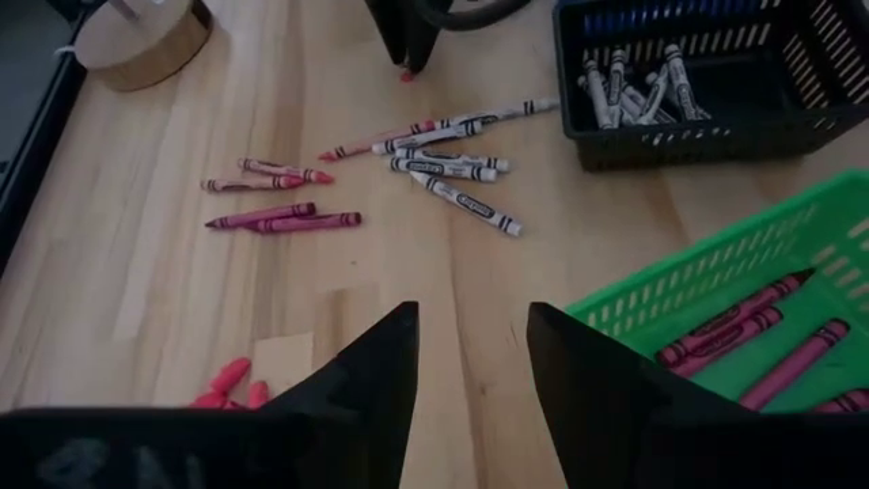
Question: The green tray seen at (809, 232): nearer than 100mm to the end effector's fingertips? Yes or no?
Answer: No

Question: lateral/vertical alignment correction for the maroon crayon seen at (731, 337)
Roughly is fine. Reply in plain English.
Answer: 134mm to the right and 59mm down, roughly.

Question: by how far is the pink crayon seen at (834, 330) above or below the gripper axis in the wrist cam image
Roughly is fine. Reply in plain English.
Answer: Looks like 51mm down.

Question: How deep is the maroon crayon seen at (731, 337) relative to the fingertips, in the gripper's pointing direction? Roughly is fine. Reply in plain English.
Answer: Roughly 90mm.

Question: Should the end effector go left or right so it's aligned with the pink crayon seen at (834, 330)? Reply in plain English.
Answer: My answer: right.

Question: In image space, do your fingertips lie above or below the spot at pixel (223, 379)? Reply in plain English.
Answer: In the photo, the fingertips are above the spot at pixel (223, 379).

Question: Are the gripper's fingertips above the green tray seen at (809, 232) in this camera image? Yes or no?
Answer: No.

